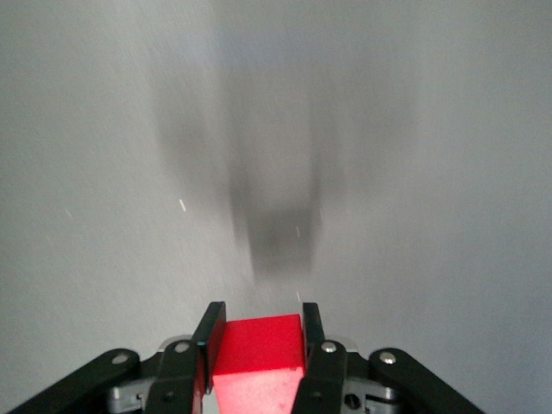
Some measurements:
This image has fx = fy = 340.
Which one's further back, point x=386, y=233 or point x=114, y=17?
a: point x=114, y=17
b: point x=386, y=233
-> b
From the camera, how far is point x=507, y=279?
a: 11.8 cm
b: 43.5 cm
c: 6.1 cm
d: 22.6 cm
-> d
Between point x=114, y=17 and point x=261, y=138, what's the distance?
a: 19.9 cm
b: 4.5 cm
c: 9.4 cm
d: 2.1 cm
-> c
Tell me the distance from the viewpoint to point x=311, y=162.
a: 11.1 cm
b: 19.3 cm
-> b
